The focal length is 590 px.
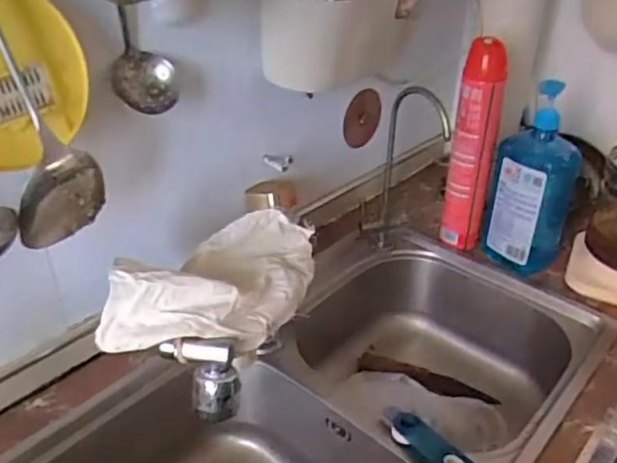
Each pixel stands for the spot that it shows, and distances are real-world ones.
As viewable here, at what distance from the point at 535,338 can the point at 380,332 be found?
9.85 inches

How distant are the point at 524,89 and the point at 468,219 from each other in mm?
285

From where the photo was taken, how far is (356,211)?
3.529ft

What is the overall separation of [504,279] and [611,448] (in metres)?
0.302

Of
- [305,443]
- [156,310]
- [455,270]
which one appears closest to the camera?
[156,310]

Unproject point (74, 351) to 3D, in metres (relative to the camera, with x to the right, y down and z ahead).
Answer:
(-0.289, 0.149, 0.739)

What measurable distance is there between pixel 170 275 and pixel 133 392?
0.211m

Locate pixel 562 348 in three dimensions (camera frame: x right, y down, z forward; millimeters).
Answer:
(386, 178, 883)

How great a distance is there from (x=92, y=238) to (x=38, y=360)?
0.160 m

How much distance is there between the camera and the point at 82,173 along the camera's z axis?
1.904 feet

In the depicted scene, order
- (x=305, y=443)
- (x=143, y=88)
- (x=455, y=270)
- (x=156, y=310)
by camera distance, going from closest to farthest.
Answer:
(x=156, y=310)
(x=143, y=88)
(x=305, y=443)
(x=455, y=270)

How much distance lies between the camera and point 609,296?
0.849 m

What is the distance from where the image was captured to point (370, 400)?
79.8 centimetres

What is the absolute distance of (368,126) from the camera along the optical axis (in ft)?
3.488

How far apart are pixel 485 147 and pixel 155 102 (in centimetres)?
48.3

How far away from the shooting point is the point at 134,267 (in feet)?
1.920

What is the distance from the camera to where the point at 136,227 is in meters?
0.788

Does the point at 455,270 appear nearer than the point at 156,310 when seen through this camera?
No

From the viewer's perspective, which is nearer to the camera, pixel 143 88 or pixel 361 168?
pixel 143 88

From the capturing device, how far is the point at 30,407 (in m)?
0.699

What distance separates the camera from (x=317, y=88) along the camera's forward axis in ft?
2.918

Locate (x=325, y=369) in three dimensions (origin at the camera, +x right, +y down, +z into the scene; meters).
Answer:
(0.027, 0.220, 0.940)

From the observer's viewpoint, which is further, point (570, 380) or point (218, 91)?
point (218, 91)
